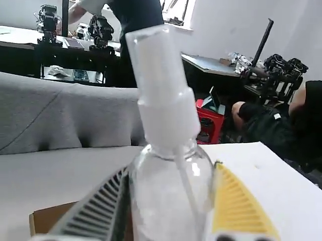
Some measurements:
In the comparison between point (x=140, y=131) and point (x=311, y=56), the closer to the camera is point (x=140, y=131).
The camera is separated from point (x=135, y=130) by 617 mm.
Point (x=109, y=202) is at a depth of 94 mm.
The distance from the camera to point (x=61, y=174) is 487 mm.
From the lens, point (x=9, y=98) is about 450 mm away.
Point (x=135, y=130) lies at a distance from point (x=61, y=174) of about 213 mm.
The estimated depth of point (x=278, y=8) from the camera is 3043 mm.
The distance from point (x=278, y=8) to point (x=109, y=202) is 3685 mm.
